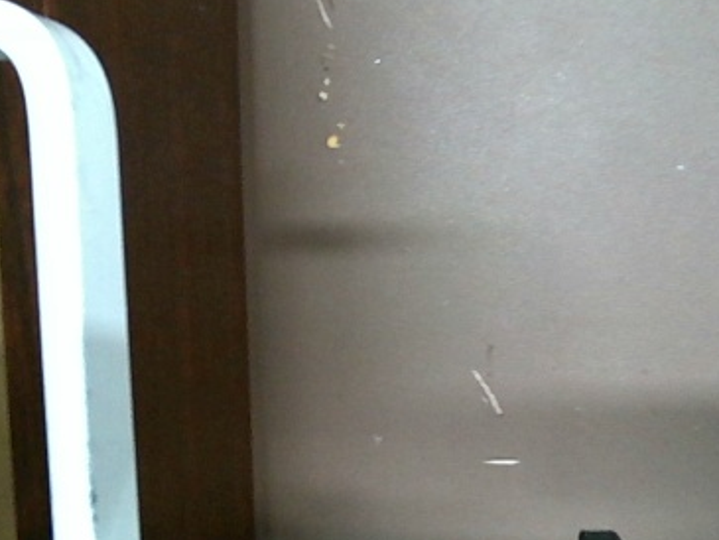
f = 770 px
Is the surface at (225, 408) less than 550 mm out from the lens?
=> yep
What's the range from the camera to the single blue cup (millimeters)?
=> not in the image
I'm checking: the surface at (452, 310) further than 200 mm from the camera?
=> yep
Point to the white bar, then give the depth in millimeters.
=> (91, 373), 122 mm
